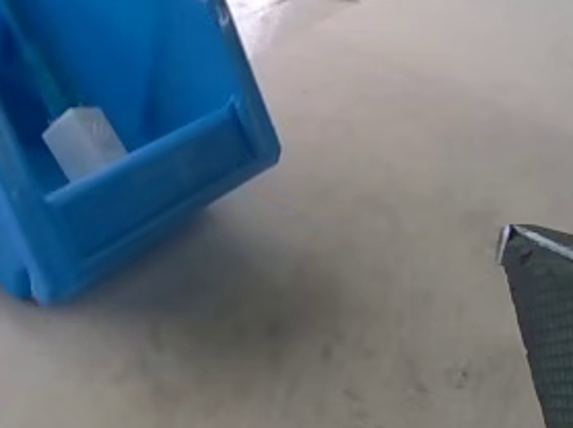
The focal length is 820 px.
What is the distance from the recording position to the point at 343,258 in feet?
1.00

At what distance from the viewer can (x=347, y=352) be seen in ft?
0.88

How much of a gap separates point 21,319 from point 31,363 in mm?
18

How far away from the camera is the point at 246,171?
10.30 inches

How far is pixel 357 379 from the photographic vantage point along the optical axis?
0.850 ft

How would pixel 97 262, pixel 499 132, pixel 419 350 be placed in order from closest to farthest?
pixel 97 262 < pixel 419 350 < pixel 499 132

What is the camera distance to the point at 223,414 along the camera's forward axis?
0.24 metres

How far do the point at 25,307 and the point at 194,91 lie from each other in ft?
0.29

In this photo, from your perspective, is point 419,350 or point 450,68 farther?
point 450,68

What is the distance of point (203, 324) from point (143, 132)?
0.243 ft

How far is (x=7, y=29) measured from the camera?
1.014 ft

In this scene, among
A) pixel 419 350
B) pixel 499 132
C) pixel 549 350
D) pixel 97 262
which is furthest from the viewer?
pixel 499 132

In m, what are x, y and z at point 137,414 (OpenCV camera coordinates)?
(-0.043, 0.058, 0.228)

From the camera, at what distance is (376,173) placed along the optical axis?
0.35 meters

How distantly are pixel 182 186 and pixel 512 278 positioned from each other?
15.0cm

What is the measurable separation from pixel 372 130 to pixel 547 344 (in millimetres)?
289

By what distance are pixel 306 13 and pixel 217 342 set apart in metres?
0.27

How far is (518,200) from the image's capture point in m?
0.36

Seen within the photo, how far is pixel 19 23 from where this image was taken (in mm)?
307

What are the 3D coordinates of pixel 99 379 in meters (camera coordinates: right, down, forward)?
(-0.055, 0.049, 0.235)

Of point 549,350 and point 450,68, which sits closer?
point 549,350

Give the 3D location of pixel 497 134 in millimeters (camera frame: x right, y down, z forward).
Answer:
(98, -37, 401)
